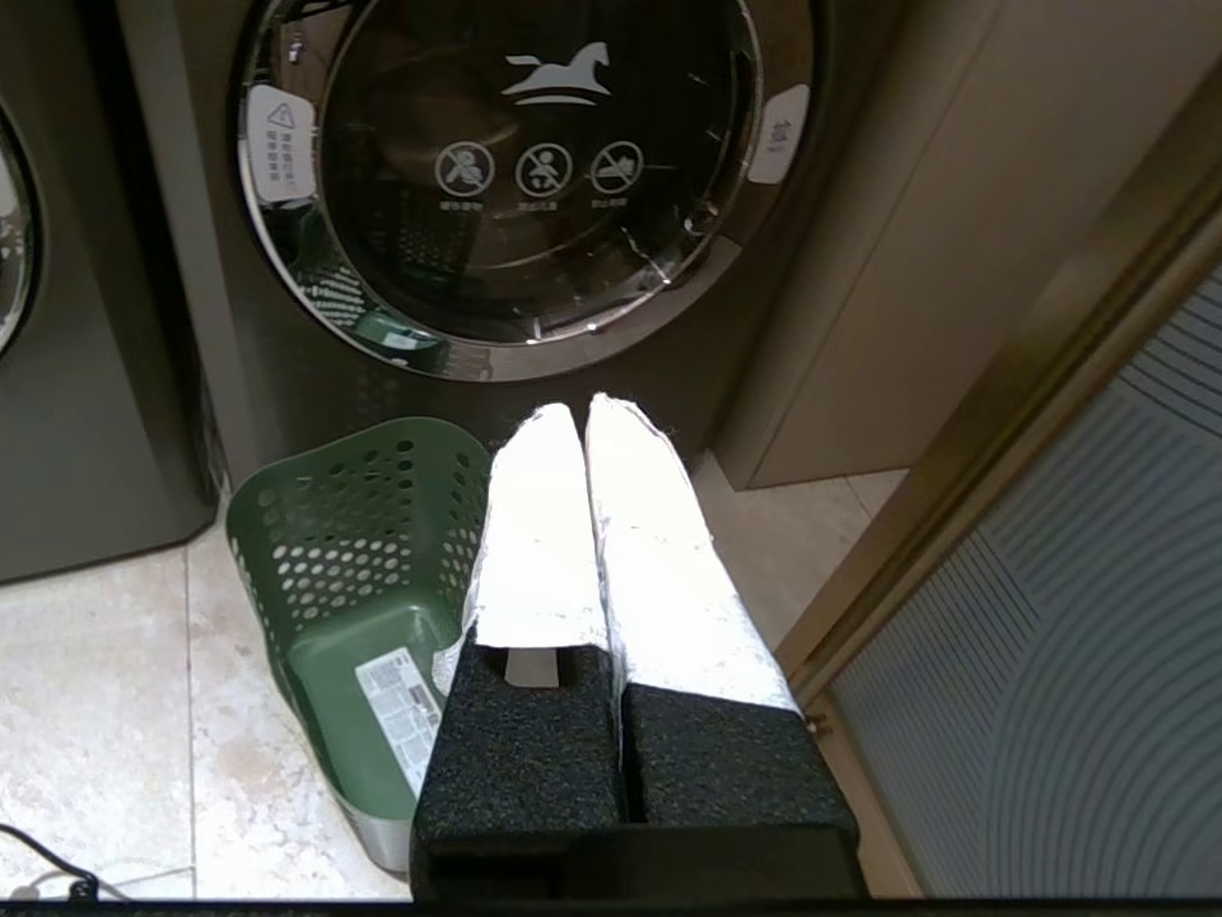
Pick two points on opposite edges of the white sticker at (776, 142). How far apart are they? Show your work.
True size ≈ 9.0 cm
Edges: (766, 184), (790, 87)
Size in pixels = √((790 − 766)² + (184 − 87)²) = 100 px
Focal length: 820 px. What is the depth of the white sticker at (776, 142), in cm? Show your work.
Distance = focal length × true size / size in pixels = 820 × 9.0 / 100 = 73.8 cm
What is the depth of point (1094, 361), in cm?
48.9
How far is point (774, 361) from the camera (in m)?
1.05
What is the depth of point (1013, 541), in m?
0.66
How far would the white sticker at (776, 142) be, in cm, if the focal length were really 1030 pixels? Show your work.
Distance = focal length × true size / size in pixels = 1030 × 9.0 / 100 = 92.7 cm
